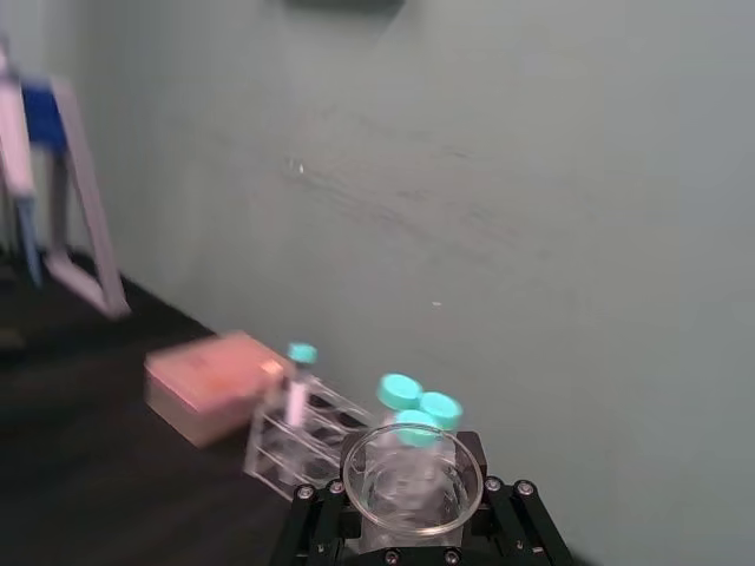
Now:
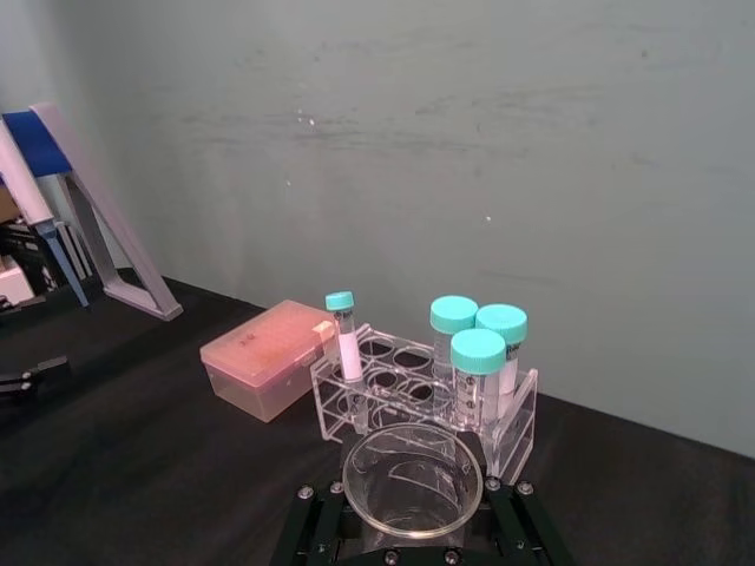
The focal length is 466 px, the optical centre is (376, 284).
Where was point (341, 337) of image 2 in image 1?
[294, 385]
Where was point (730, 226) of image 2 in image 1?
[628, 370]
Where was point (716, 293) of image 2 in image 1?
[607, 422]
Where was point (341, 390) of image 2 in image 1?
[280, 433]
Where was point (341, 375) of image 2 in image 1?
[283, 419]
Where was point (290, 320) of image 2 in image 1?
[243, 354]
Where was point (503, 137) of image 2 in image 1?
[467, 240]
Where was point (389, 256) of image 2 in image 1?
[337, 311]
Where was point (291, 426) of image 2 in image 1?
[218, 455]
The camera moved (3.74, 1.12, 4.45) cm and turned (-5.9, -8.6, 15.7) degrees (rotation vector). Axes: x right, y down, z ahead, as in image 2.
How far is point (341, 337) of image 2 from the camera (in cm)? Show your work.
In image 1: (294, 385)
Lens distortion: small
Without the rotation = (294, 385) rotated by (5.9, 8.6, -15.7) degrees = (388, 344)
Disparity in x = 388 - 341 = 47 px
Pixels from centre = 388 - 376 = 12 px
Depth = (focal length * move right - pixels from centre * move ahead) / disparity = (466 * 3.74 - 12 * 4.45) / 47 = (1742.84 - 53.4) / 47 = 1689.44 / 47 = 35.9 cm
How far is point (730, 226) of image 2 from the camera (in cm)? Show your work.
In image 1: (628, 370)
Lens distortion: small
Without the rotation = (628, 370) rotated by (5.9, 8.6, -15.7) degrees = (734, 240)
Disparity in y = 240 - 226 = 14 px
Pixels from centre = 240 - 284 = -44 px
Depth = (focal length * move down - pixels from centre * move ahead) / disparity = (466 * 1.12 - (-44) * 4.45) / 14 = (521.92 - (-195.8)) / 14 = 717.72 / 14 = 51.3 cm
